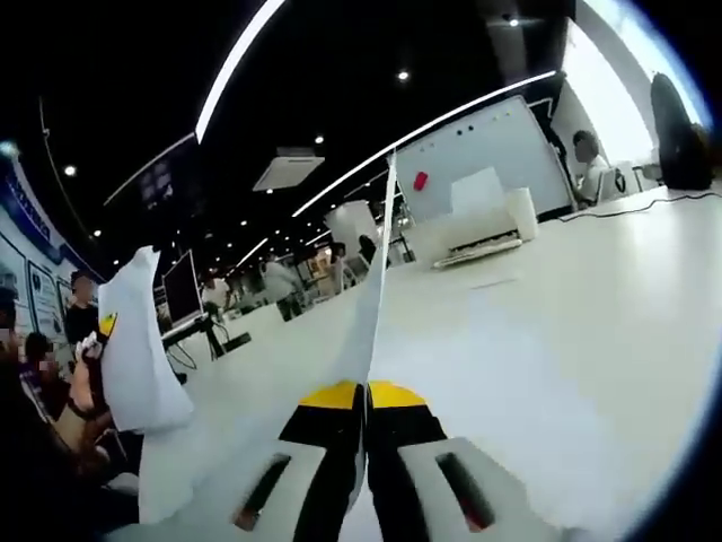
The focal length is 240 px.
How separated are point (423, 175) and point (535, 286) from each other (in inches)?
42.32

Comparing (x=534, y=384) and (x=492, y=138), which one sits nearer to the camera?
(x=534, y=384)

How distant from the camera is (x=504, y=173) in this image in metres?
0.921

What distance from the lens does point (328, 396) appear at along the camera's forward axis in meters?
0.093

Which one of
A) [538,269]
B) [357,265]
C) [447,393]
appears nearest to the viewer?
[447,393]

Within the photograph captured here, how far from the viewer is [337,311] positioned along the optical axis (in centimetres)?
68.7

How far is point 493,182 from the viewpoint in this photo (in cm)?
78.3

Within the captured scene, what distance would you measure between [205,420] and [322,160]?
12.320 ft

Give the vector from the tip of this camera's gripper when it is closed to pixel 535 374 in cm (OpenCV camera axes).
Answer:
(12.0, 2.1, 0.5)

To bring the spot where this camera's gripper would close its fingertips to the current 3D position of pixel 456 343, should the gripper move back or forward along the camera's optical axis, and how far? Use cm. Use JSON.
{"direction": "forward", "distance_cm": 11.3}

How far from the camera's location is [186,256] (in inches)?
28.05

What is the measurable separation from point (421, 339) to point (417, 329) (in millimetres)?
37

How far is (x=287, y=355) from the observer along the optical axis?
1.425 ft

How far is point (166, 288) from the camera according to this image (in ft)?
2.628

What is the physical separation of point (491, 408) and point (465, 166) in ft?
3.912

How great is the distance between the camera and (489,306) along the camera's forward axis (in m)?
0.294

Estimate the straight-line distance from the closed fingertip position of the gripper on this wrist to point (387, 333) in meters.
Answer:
0.235

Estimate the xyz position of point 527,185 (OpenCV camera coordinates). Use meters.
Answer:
(0.785, -0.419, 0.869)

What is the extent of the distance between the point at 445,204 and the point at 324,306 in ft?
2.676

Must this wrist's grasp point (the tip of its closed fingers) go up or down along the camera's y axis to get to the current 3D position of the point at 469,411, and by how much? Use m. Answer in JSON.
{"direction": "down", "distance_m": 0.042}

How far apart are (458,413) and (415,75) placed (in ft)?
11.521

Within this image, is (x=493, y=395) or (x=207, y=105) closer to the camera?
(x=493, y=395)

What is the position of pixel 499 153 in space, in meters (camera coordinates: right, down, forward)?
(0.668, -0.589, 0.904)

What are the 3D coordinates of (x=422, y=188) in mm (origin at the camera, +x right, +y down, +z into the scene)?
(334, -475, 1219)

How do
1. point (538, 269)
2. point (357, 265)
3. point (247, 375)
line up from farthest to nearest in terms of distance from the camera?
point (357, 265)
point (247, 375)
point (538, 269)

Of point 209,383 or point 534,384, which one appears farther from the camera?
point 209,383

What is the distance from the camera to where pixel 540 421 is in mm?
91
